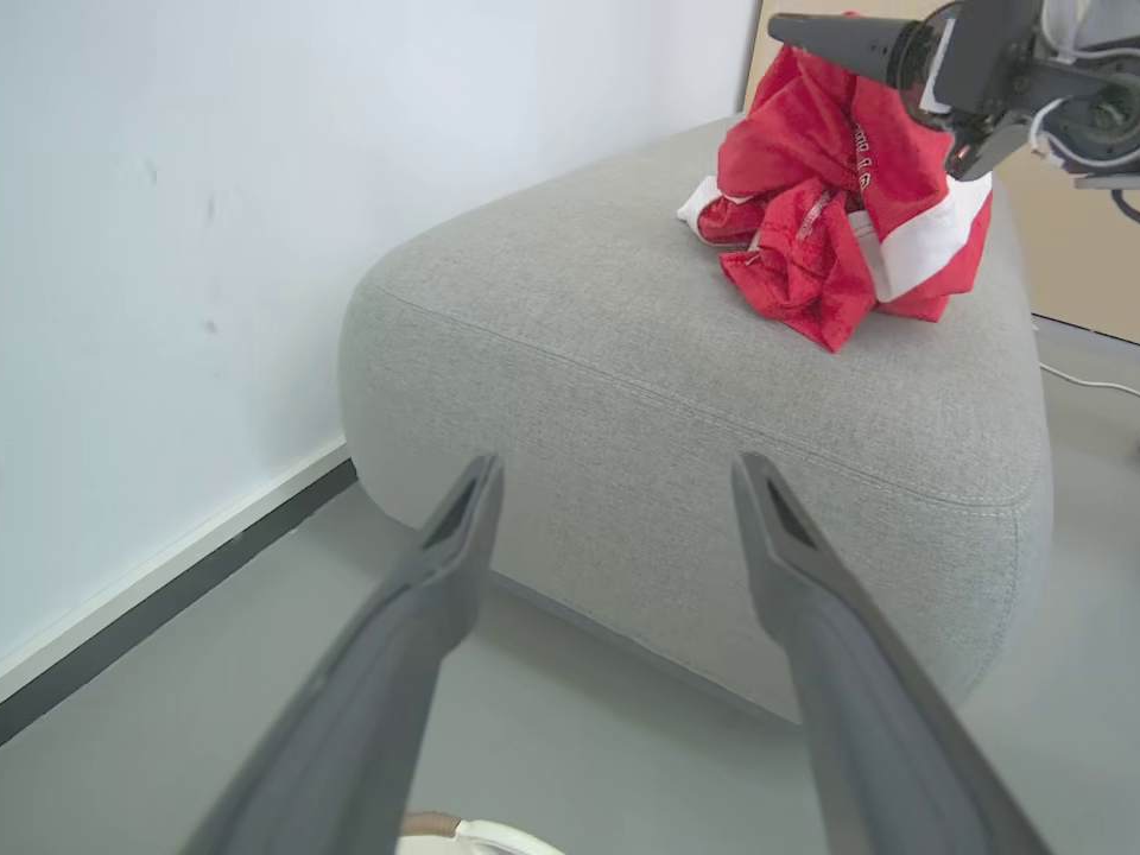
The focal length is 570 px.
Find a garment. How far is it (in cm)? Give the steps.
Location: (857, 227)
Endpoints: (726, 138), (968, 290)
Size in the image = √((968 - 726)² + (290 - 138)²) = 286 px
Actual size ≈ 20.1 cm
Distance from the camera = focal length · actual size / size in the image = 570 · 20.1 / 286 = 40.1 cm
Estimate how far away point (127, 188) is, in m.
0.380
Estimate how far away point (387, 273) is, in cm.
42.9
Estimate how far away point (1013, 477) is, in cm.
34.6
